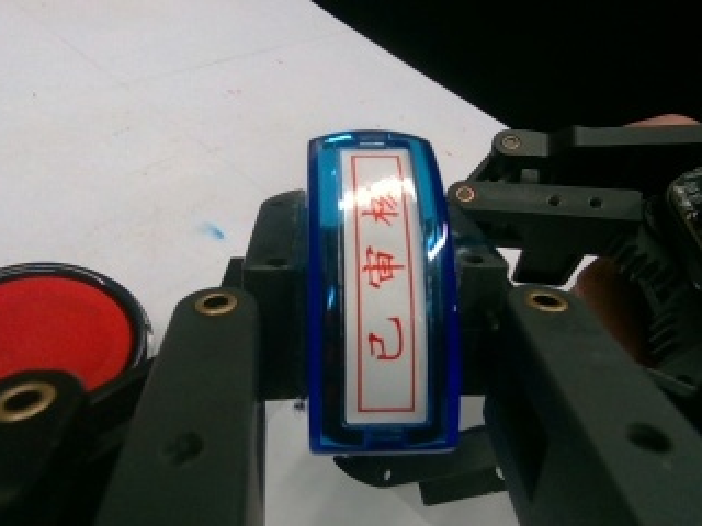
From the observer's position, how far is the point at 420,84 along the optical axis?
44.6 centimetres

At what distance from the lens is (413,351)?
0.262 ft

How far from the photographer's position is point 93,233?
7.83 inches

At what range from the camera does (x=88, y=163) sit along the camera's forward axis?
0.224 metres

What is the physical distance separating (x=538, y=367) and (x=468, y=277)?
0.071 ft

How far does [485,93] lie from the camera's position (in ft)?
1.962

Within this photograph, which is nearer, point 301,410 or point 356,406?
point 356,406

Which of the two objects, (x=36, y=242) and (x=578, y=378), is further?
(x=36, y=242)

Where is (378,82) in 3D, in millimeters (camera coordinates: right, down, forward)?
(23, -158, 416)

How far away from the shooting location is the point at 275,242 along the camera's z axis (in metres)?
0.090

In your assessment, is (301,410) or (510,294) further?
(301,410)

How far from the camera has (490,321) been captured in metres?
0.085

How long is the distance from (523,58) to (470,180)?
1.640 feet

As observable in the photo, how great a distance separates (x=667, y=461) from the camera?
0.162ft

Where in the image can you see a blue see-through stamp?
[382,296]

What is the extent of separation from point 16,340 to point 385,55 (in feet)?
1.352

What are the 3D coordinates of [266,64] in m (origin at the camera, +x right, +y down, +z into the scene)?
(-0.065, -0.151, 0.360)

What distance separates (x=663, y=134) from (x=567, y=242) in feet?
0.121
